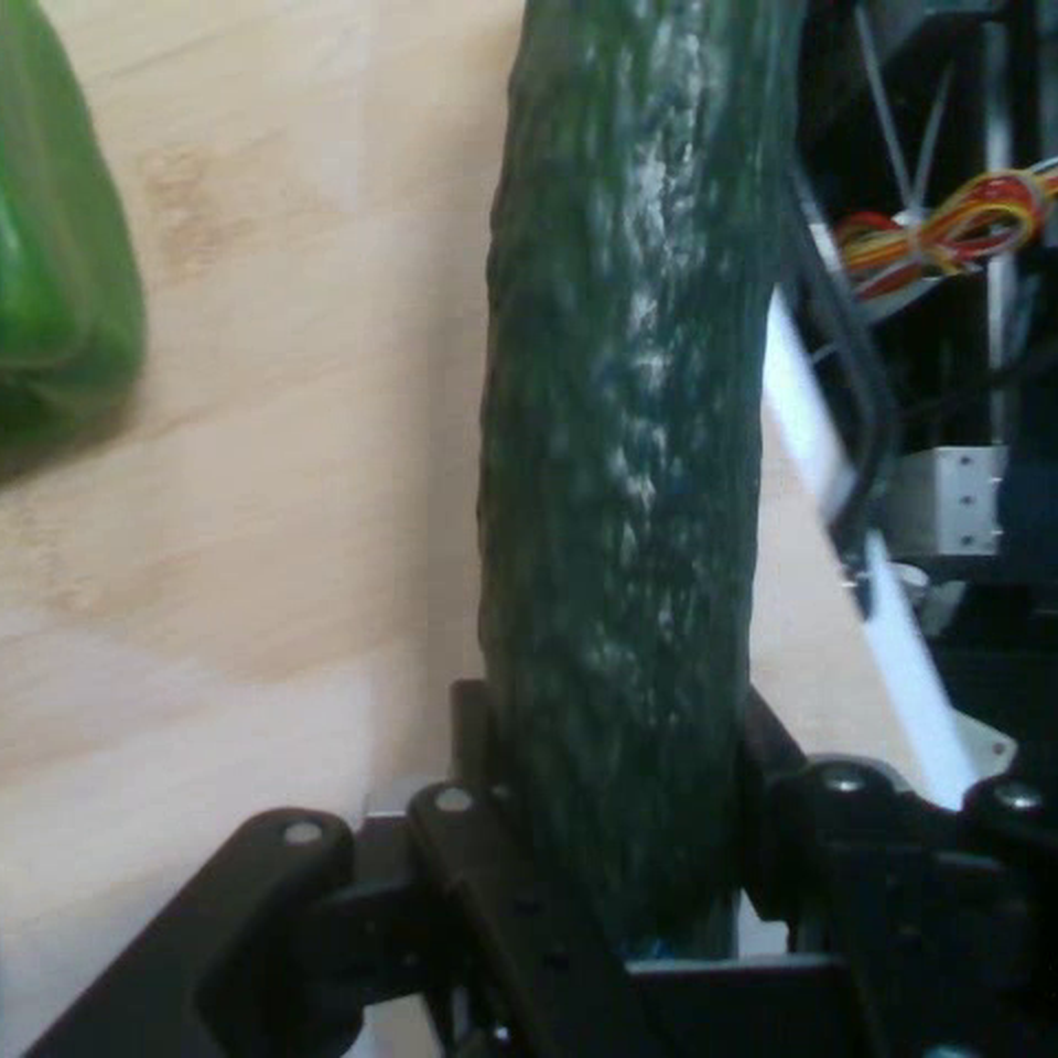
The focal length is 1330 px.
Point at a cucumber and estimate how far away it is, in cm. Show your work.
Position in the image: (633, 258)
Opposite edges: (482, 459), (756, 481)
Apparent span = √((756 - 482)² + (481 - 459)²) = 275 px
Physical span ≈ 3.1 cm
Distance from the camera = focal length × physical span / apparent span = 1330 × 3.1 / 275 = 15.0 cm
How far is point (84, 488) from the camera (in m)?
0.23
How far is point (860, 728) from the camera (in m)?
0.23
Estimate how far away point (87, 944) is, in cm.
22.5
